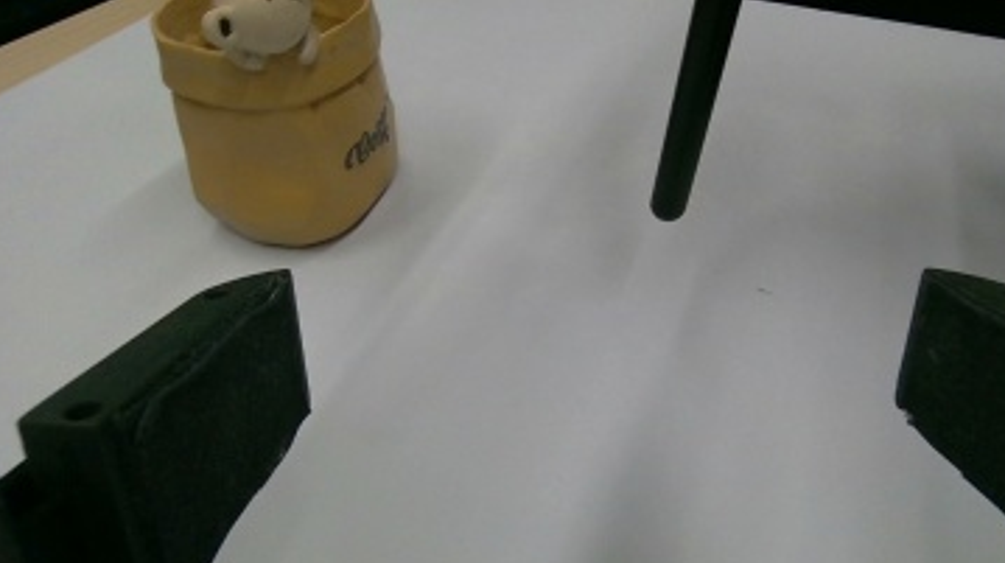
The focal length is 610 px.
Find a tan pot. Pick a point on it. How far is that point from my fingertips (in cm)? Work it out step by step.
Where the fingertips would meet: pixel (614, 299), depth ≈ 11.2 cm
Tan pot: pixel (289, 124), depth ≈ 20.4 cm
Forward = object depth − fingertip depth = 20.4 − 11.2 = 9.2 cm
Right of the fingertips ≈ -10.1 cm
Down from the fingertips ≈ -5.7 cm
Total distance = √(forward² + right² + down²) = √(9.2² + (-10.1)² + (-5.7)²) = 14.8 cm
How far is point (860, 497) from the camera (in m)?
0.180
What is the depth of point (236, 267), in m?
0.233
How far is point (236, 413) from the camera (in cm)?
7.0
